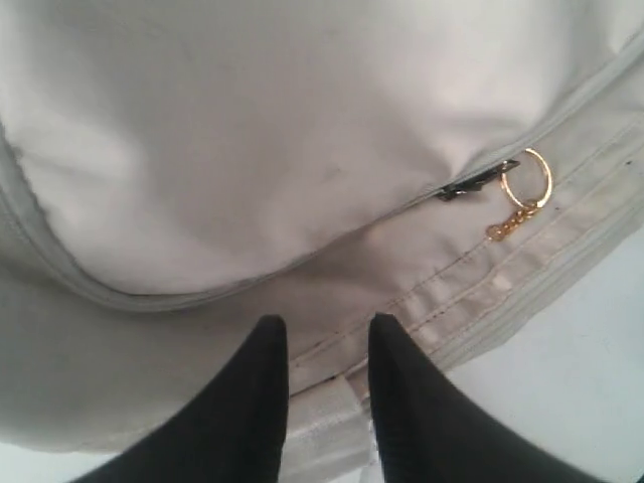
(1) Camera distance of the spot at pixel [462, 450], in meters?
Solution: About 0.068 meters.
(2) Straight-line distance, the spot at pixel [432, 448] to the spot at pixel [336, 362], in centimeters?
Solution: About 9.8 centimeters.
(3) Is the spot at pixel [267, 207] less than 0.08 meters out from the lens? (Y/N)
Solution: N.
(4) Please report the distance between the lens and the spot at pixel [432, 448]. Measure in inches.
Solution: About 3.2 inches.
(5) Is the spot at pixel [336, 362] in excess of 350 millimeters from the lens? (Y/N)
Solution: N.
